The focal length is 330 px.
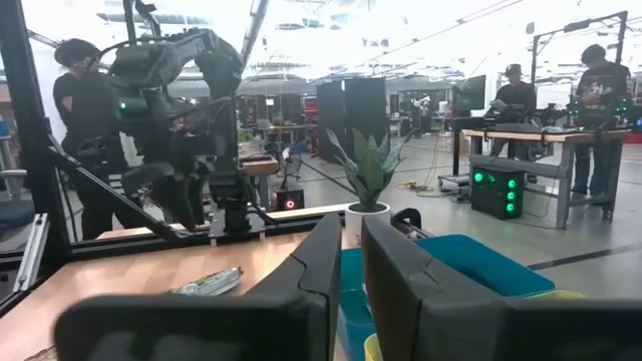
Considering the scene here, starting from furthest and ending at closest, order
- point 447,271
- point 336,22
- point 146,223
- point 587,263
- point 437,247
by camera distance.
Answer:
point 336,22 → point 587,263 → point 146,223 → point 437,247 → point 447,271

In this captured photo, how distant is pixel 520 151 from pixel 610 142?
2.547 ft

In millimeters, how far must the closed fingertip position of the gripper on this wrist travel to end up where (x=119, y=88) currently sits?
436

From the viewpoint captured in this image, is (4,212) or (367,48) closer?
(4,212)

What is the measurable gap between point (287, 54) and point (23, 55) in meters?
4.731

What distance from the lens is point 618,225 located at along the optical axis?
9.679ft

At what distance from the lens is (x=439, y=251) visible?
1.735ft

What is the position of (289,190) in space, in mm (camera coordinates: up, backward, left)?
(-106, -2903, 276)

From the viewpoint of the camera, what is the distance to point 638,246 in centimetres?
251.7

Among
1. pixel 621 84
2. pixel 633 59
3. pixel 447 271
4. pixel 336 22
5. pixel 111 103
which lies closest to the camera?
pixel 447 271

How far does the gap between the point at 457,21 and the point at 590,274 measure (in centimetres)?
428.4

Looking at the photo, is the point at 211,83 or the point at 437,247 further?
the point at 211,83

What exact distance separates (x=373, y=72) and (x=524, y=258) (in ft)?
12.290

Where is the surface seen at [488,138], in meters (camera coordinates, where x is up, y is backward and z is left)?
(0.444, -3.650, -1.898)

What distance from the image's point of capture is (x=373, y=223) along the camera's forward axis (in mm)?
97

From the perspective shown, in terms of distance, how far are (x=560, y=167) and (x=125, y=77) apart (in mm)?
3616

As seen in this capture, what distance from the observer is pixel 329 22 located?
5003 mm

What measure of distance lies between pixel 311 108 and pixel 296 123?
0.430 m

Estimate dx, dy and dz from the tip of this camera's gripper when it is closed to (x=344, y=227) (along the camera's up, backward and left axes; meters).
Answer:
(-0.100, -0.673, -0.048)

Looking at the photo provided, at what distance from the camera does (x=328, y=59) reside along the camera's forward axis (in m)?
5.143

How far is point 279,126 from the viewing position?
16.461 ft

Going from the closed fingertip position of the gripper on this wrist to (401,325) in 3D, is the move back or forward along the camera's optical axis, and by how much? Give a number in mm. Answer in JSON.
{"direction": "back", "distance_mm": 39}

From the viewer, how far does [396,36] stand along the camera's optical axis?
5.160 meters

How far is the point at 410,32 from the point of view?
516.0 centimetres

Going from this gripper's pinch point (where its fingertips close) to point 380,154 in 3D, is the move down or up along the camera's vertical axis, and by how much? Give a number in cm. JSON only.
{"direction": "up", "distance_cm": 6.6}

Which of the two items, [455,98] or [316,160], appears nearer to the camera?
[455,98]

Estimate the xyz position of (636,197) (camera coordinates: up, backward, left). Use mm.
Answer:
(-219, -3677, -3622)
